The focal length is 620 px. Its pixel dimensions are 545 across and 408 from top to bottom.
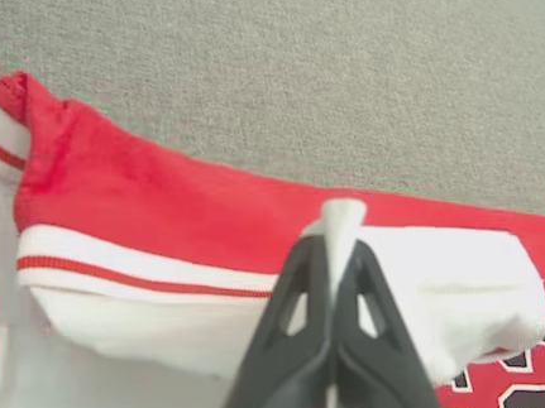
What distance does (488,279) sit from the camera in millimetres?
167

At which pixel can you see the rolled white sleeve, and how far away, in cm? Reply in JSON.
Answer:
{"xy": [440, 296], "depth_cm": 16.1}

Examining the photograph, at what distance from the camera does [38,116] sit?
19.5 centimetres

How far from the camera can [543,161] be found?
1.232ft

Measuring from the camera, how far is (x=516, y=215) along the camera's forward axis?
318 millimetres

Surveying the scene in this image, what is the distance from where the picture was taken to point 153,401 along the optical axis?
192mm

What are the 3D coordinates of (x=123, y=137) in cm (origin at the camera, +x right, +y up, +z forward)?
(-4.9, 2.2, 20.7)

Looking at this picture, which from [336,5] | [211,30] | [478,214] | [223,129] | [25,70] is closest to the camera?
[25,70]

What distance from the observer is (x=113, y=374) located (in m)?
0.189

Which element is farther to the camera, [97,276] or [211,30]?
[211,30]

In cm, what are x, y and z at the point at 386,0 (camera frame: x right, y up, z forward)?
(7.0, 12.5, 37.9)

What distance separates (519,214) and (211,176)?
187 mm

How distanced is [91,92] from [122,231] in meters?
0.071

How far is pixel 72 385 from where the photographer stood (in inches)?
7.22

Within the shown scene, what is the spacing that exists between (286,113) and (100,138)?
0.100m

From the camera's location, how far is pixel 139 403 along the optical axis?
0.622ft

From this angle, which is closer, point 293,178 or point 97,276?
point 97,276
